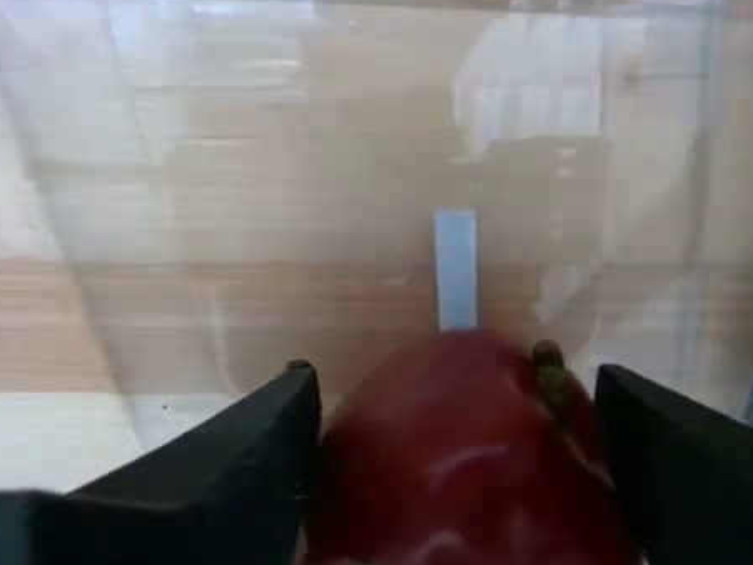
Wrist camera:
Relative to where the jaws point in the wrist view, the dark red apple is 0.3 centimeters down.
